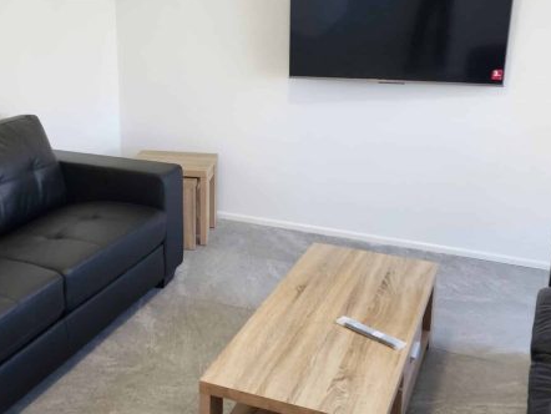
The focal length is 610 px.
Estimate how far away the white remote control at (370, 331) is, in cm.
205.1
